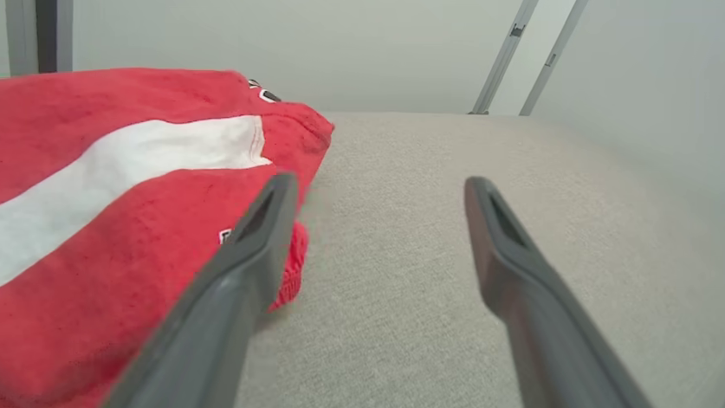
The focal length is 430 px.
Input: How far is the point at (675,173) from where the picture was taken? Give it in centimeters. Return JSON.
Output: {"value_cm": 89.7}
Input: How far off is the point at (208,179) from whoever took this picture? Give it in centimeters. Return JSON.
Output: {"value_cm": 21.6}
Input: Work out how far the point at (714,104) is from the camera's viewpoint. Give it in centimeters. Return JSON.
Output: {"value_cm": 81.6}
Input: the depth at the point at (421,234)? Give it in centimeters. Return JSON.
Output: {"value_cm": 37.2}
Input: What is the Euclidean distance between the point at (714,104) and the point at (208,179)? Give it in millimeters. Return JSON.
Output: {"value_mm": 1027}
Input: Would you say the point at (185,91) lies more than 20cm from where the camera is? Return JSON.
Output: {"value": true}
